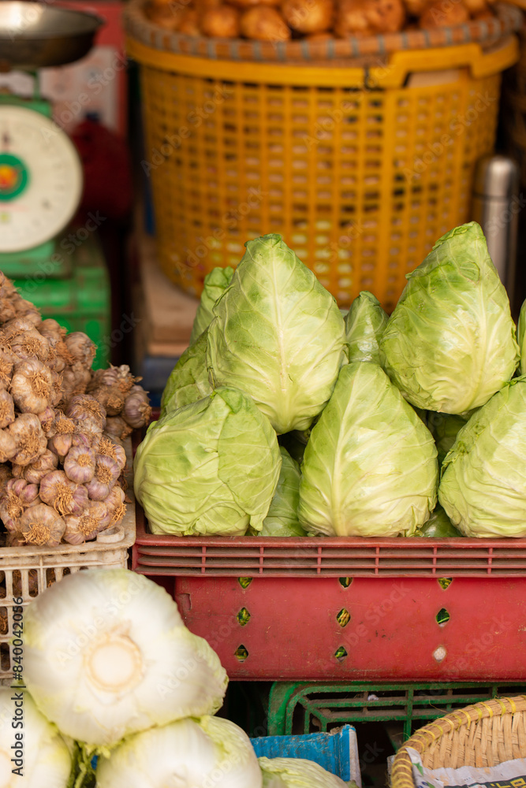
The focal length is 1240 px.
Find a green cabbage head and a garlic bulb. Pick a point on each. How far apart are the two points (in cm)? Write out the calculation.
Green cabbage head: at (277, 336), depth ≈ 119.3 cm
Garlic bulb: at (31, 386), depth ≈ 110.0 cm
Difference across the image ≈ 22.4 cm
Depth difference = 119.3 - 110.0 = 9.3 cm
Distance = √(difference across the image² + depth difference²) = √(22.4² + 9.3²) = 24.3 cm
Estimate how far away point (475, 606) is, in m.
1.180
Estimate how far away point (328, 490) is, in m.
1.164
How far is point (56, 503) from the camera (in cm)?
108.4
